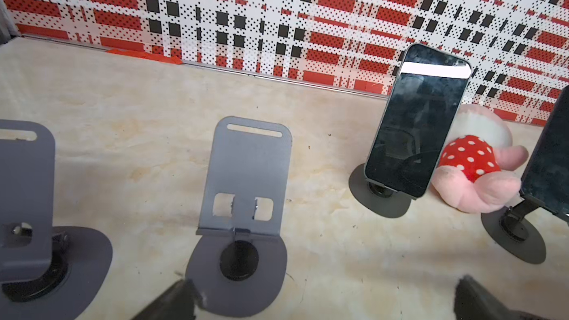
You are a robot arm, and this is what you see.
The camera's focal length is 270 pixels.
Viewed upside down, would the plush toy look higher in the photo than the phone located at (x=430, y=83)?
Yes.

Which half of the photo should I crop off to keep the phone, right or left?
Left.

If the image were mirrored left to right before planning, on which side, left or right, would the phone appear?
Left.

